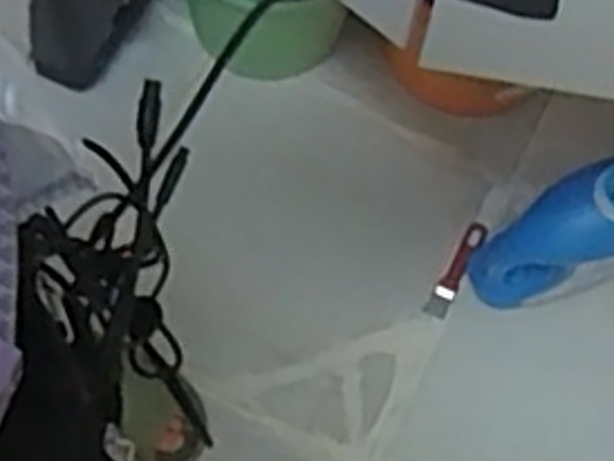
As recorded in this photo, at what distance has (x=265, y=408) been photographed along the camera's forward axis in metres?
1.485

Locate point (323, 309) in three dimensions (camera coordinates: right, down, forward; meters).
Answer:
(0.020, 0.098, 1.541)

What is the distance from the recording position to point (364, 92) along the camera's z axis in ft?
5.318

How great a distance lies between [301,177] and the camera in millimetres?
1598

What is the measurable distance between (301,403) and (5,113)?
115.9cm

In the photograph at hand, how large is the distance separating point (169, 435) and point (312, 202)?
1.161ft

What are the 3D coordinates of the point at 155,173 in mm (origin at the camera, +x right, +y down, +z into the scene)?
(-74, -28, 605)

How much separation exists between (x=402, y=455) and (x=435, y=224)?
0.291 meters

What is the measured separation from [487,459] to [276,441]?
0.818 feet

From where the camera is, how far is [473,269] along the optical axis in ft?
4.963

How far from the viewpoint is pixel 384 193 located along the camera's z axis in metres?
1.593

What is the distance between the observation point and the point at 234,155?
1.598 metres

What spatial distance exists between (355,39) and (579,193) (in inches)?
16.61

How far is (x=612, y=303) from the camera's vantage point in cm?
156.3

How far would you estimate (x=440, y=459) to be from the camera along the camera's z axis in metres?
1.488

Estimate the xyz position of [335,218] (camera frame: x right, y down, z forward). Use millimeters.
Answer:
(35, -16, 1585)

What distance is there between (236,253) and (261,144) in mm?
152

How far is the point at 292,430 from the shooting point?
1.478m
